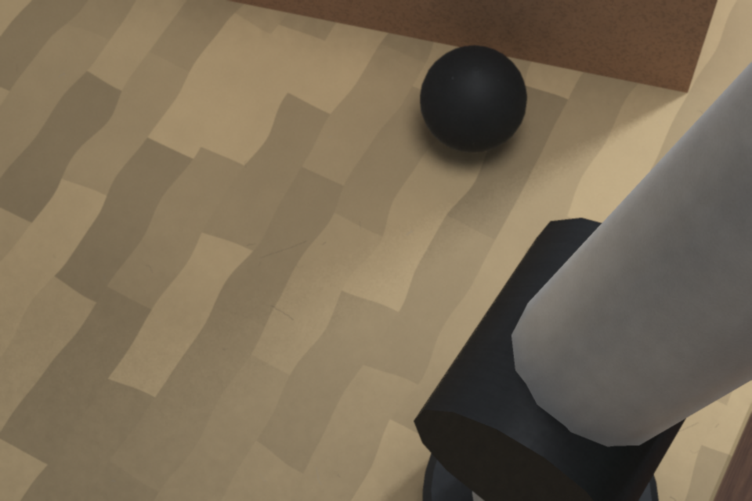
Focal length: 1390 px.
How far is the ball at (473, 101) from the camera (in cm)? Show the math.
Real size ≈ 5.6 cm
Opposite edges: (473, 45), (473, 153)
Size in pixels = 153 - 45 = 108 px
Depth = focal length * real size / size in pixels = 1390 * 5.6 / 108 = 72.1 cm
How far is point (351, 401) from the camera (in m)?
0.70
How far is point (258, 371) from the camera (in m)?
0.71
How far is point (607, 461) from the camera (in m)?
0.47
